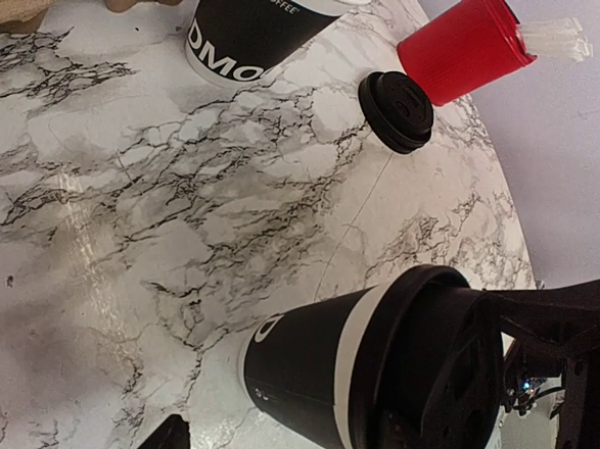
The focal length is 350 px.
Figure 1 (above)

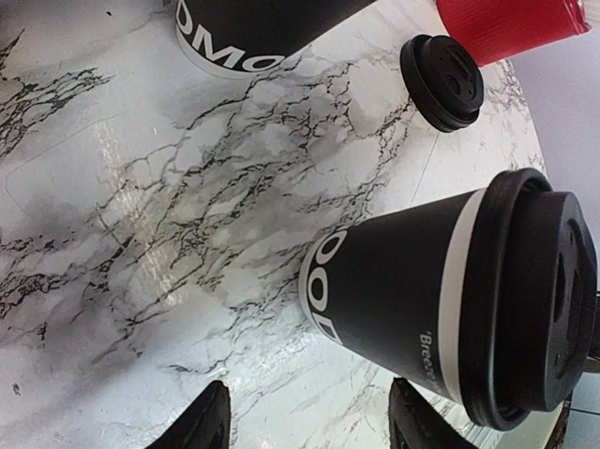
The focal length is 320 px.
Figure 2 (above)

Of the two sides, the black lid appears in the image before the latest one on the right.
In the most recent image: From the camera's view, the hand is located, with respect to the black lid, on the left.
